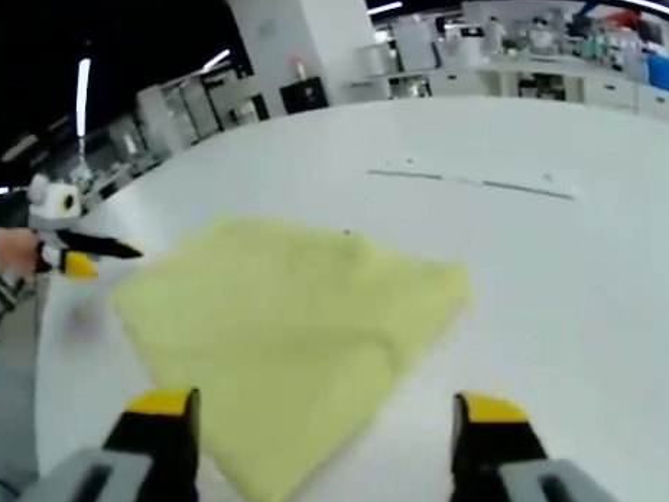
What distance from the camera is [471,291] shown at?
0.669 ft

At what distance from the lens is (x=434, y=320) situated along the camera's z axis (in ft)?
0.629

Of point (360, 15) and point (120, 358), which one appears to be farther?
point (360, 15)

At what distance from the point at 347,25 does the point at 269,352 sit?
3232 millimetres

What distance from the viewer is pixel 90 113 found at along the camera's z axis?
383.6 centimetres

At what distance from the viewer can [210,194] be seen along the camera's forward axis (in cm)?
59.4

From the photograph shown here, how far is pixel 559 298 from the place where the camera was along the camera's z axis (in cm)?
17.0

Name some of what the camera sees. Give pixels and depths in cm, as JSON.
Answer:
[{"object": "garment", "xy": [283, 336], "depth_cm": 21.3}]

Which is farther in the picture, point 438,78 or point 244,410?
point 438,78

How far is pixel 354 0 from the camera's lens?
7.870 feet

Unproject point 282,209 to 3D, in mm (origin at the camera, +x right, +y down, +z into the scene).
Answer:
(-72, -58, 413)

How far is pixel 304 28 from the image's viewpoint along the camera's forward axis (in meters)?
2.194

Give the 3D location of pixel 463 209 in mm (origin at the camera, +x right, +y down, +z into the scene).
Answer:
(135, -44, 295)

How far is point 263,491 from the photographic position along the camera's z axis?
0.118m

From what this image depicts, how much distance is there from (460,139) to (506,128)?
0.118m

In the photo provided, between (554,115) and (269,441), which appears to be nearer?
(269,441)

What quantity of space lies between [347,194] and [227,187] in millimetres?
315

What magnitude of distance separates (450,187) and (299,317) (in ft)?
0.783
